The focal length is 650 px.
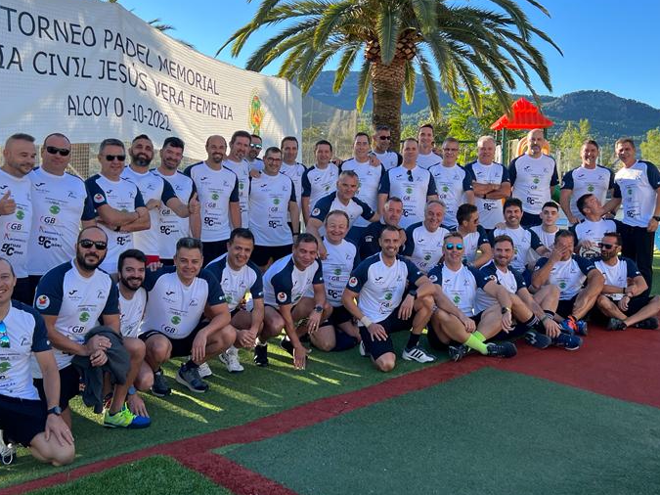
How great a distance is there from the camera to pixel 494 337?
20.0 ft

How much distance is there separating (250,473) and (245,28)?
35.2 ft

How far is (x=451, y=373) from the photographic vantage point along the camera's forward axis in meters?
5.38

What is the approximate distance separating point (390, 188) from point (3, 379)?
4.39 metres

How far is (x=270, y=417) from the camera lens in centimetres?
439

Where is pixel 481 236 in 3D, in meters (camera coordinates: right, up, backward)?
(1.57, 0.12, -6.66)

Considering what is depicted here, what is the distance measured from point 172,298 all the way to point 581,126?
5870 centimetres

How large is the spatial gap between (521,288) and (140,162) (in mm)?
3738

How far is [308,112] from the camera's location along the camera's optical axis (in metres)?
12.2

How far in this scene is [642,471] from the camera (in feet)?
11.5

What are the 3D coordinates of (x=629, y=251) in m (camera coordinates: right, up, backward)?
(3.56, -0.05, -7.59)

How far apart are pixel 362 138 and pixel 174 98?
2.07m

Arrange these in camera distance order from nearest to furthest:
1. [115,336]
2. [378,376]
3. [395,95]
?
[115,336], [378,376], [395,95]

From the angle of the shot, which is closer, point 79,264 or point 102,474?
point 102,474

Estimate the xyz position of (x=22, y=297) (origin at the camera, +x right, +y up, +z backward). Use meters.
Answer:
(-2.12, -0.35, -4.52)

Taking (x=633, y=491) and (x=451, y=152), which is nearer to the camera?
(x=633, y=491)

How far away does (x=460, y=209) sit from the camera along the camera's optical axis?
21.6 feet

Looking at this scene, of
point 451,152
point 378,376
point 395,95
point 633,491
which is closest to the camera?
point 633,491

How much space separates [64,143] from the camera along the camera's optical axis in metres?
4.78

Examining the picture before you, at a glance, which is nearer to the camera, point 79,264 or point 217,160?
point 79,264

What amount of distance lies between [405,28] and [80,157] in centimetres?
702

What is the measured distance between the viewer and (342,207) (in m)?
6.57

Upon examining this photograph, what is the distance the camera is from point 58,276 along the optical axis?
4155mm
